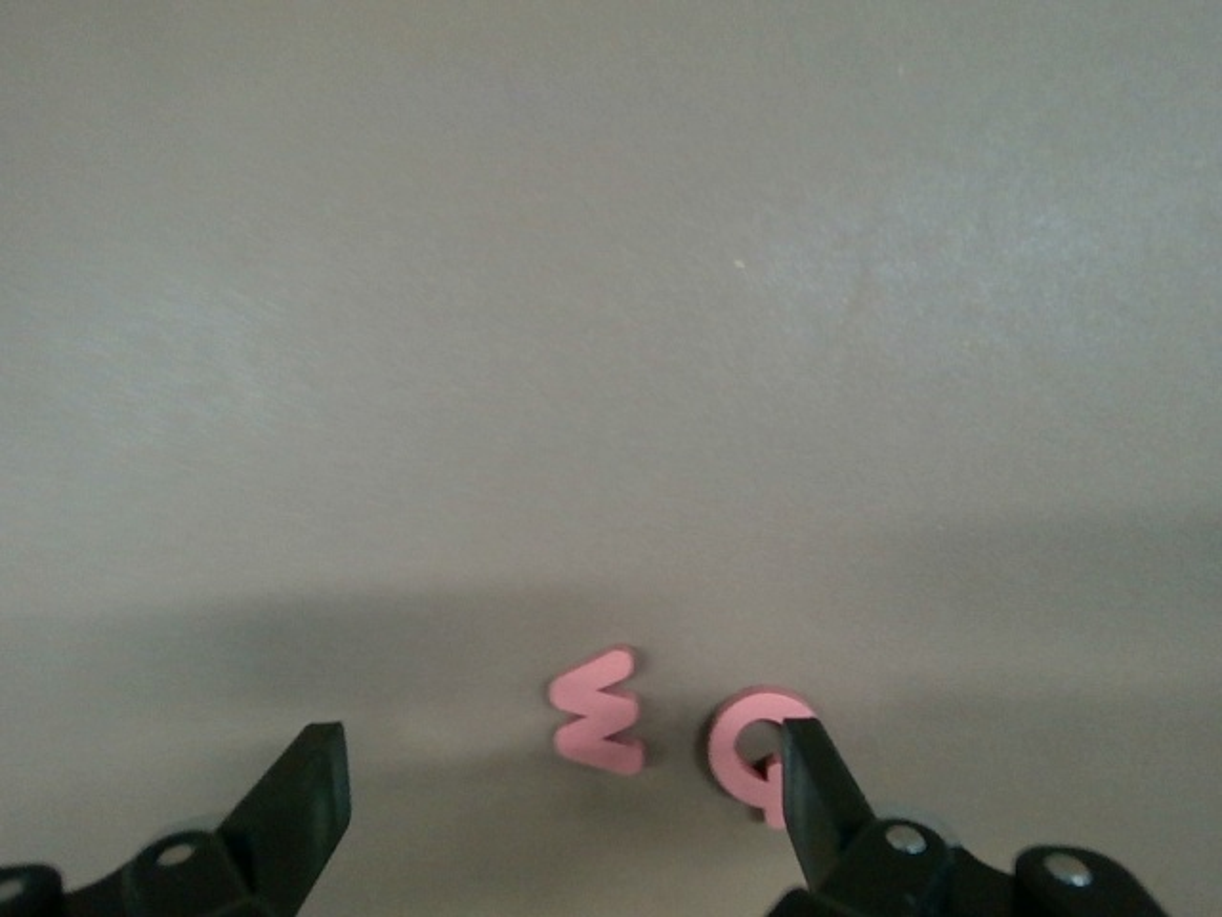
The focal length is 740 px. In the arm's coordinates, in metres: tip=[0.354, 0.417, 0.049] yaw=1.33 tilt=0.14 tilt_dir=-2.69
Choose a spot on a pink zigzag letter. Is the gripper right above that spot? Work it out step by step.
Pink zigzag letter: pixel (604, 711)
Going straight down, the gripper lands at: (591, 667)
Gap right in the image ≈ 0.003 m
Gap up in the image ≈ -0.014 m
Image right, in the arm's axes = (cos(yaw), sin(yaw)) = (cos(1.33), sin(1.33)) = (0.238, 0.971)
Image up, in the arm's axes = (-sin(yaw), cos(yaw)) = (-0.971, 0.238)
Move = gap right × image right + gap up × image up = 0.003 × (0.238, 0.971) + (-0.014) × (-0.971, 0.238) = (0.014, 0.000) m
Goal = tip + move = (0.354, 0.417) + (0.014, 0.000) = (0.368, 0.417) m
Length of the move = √(0.014² + 0.000²) = 0.014 m
Lined up (within 0.02 m)? 0.014 < 0.02, so yes
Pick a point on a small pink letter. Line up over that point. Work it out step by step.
Small pink letter: pixel (753, 784)
Going straight down, the gripper lands at: (591, 667)
Gap right in the image ≈ 0.046 m
Gap up in the image ≈ -0.033 m
Image right, in the arm's axes = (cos(yaw), sin(yaw)) = (cos(1.33), sin(1.33)) = (0.238, 0.971)
Image up, in the arm's axes = (-sin(yaw), cos(yaw)) = (-0.971, 0.238)
Move = gap right × image right + gap up × image up = 0.046 × (0.238, 0.971) + (-0.033) × (-0.971, 0.238) = (0.043, 0.037) m
Goal = tip + move = (0.354, 0.417) + (0.043, 0.037) = (0.397, 0.454) m
Length of the move = √(0.043² + 0.037²) = 0.057 m
Lined up already (within 0.02 m)? 0.057 ≥ 0.02, so no
